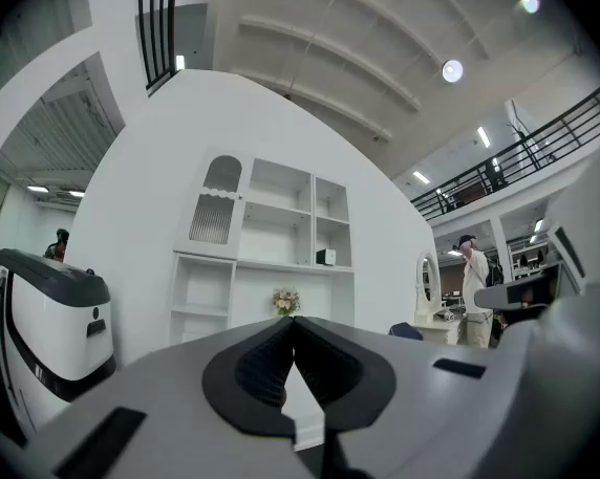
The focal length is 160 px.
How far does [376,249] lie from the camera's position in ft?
4.699

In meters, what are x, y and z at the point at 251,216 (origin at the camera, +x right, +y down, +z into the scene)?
(-0.309, -0.148, 0.970)

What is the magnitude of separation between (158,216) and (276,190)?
819 millimetres

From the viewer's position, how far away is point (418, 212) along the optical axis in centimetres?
213.0

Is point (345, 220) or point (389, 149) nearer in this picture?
point (345, 220)

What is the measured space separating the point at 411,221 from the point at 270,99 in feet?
7.753

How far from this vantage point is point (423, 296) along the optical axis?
157.1 centimetres

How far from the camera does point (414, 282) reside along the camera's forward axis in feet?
5.312

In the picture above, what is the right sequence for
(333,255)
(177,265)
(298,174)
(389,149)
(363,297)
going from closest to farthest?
(177,265)
(333,255)
(298,174)
(363,297)
(389,149)

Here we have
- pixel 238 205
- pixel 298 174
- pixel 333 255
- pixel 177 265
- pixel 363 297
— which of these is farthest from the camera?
pixel 363 297

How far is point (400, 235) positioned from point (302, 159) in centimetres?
137.3

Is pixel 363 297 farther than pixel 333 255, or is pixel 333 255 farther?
pixel 363 297

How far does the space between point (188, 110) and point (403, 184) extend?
21.559ft

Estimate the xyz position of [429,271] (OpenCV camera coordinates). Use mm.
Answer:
(1992, 489, 2040)

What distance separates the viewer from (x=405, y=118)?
3.952 meters

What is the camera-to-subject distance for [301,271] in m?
1.021

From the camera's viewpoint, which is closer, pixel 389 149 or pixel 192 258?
pixel 192 258

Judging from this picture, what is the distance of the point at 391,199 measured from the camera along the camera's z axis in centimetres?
183.4

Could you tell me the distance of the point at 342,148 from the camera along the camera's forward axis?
5.564 feet

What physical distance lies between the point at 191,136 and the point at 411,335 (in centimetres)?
264.2

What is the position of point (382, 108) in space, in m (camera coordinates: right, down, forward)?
(2.609, -4.096, 3.842)

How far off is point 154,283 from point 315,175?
1.202m

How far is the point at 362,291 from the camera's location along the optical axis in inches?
48.57
